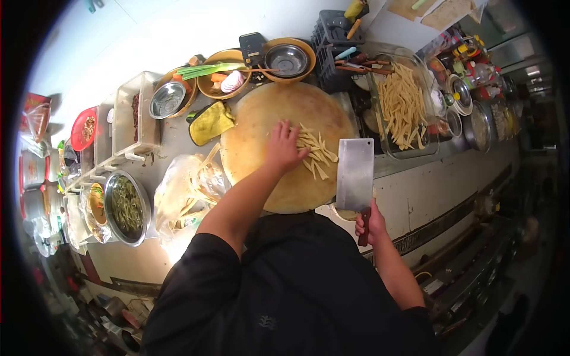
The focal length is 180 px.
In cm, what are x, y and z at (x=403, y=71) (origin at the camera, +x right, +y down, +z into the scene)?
(37.4, -36.1, 46.6)

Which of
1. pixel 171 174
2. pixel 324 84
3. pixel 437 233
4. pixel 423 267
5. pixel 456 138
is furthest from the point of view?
pixel 437 233

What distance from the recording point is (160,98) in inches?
18.22

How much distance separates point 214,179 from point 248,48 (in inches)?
16.95

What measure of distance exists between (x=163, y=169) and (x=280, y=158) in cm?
45.1

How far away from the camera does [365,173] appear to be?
1.704ft

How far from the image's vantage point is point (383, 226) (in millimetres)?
463

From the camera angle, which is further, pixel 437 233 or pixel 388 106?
pixel 437 233

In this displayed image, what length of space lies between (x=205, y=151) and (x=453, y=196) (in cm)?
231.8

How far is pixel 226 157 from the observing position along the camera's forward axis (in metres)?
0.540

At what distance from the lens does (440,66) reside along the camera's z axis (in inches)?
21.01

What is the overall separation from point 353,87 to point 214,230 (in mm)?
616

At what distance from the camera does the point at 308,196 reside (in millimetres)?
566

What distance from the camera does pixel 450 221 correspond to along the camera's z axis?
1512mm

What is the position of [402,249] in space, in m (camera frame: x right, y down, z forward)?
(1.054, 0.715, 1.456)

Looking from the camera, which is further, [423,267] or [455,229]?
[455,229]

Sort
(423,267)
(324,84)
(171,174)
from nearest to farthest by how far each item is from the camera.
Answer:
(171,174) → (324,84) → (423,267)

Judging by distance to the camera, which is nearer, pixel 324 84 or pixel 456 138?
pixel 324 84

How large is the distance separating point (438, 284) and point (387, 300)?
149.4cm

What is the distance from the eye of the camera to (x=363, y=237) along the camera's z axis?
1.657 ft

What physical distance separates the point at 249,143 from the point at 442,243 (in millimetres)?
2297

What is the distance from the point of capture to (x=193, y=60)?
44.2 cm

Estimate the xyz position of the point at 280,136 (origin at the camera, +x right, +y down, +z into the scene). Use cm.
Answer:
(-4.0, -11.7, 51.9)
